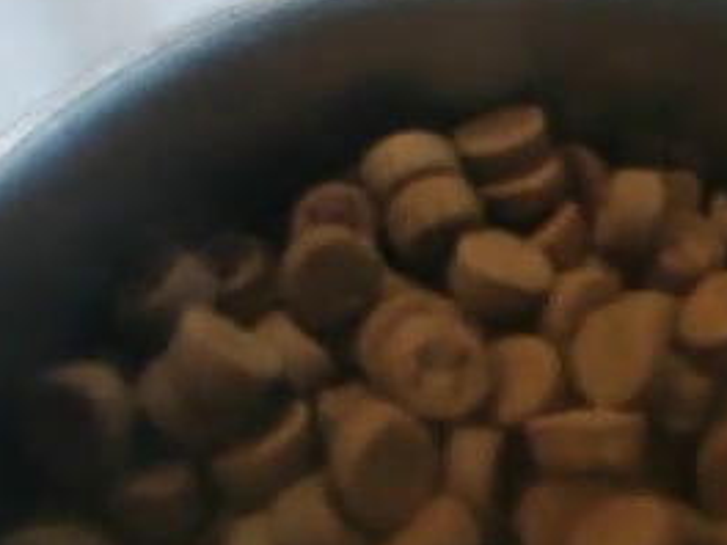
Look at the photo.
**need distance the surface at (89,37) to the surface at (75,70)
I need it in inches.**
About 0.6 inches apart.

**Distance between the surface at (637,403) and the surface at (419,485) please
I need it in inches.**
They're about 0.6 inches apart.

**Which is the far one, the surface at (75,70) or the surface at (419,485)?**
Farther: the surface at (75,70)

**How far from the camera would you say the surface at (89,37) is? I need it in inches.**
22.2 inches from the camera.

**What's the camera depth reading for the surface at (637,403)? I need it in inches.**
Roughly 3.7 inches.

